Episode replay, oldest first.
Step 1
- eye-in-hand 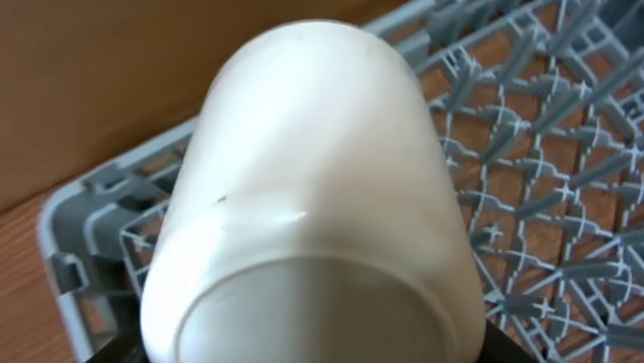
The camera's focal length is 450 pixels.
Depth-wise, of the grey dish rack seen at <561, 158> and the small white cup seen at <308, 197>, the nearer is the small white cup.
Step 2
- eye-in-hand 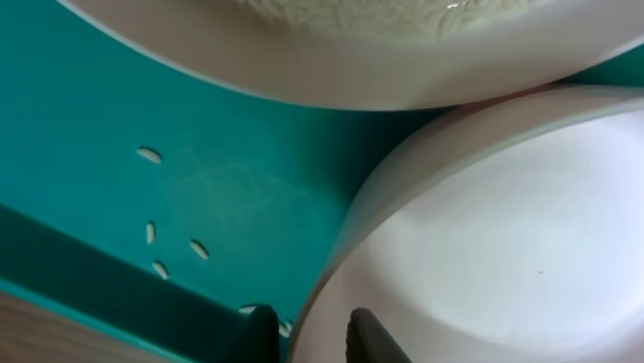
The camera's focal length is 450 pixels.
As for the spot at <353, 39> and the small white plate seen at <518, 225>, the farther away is the small white plate seen at <518, 225>.
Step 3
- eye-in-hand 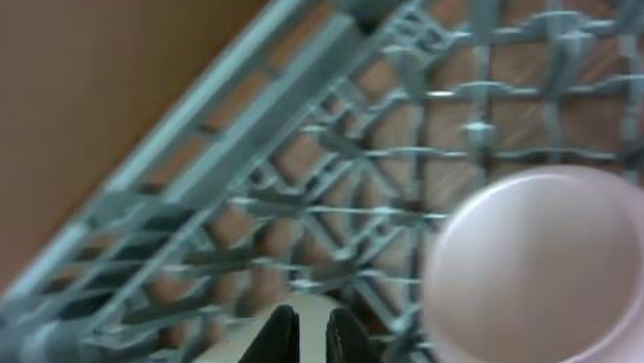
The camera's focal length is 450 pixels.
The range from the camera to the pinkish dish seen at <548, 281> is 17.0 cm.
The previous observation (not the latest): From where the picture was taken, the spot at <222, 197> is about 12.4 cm away.
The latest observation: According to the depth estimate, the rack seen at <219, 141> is 26.7 cm from the camera.
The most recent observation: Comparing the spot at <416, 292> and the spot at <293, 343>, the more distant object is the spot at <416, 292>.
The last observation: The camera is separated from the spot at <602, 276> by 16.2 cm.
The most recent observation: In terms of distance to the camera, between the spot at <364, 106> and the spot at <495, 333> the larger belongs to the spot at <364, 106>.
